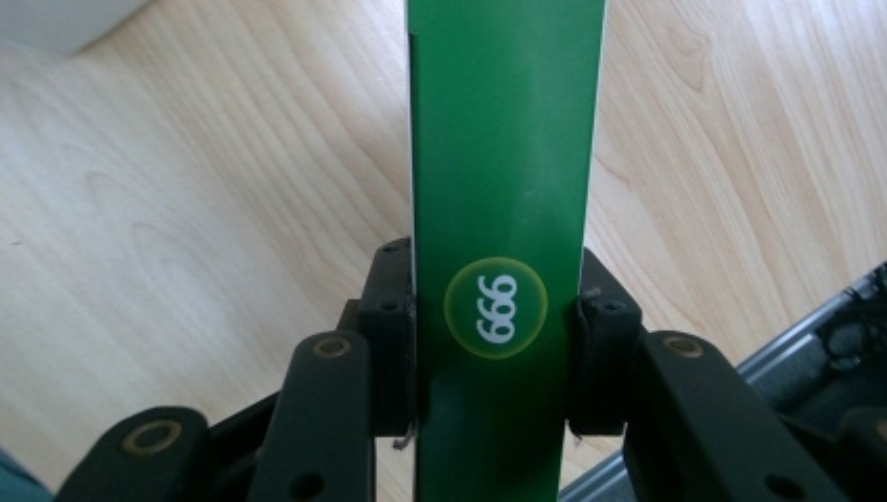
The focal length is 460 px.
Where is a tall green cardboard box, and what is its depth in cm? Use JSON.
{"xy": [503, 53], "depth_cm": 6.9}
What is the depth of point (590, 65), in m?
0.070
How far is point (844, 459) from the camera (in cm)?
6.0
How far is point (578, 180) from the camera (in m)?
0.075
